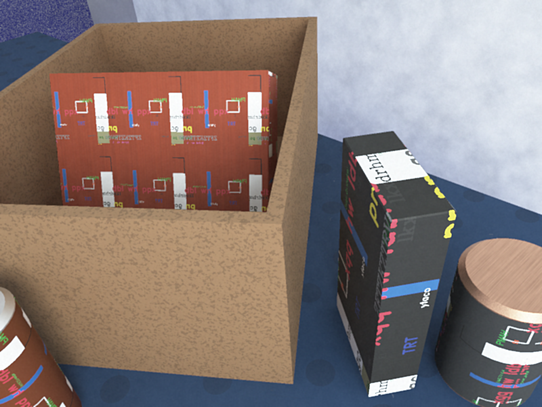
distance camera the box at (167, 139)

16.8 inches

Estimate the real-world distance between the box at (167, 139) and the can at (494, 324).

12.3 inches

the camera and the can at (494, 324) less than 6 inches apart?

no

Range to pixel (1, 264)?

12.3 inches

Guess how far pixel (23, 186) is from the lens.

18.1 inches

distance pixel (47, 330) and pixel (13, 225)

4.5 inches

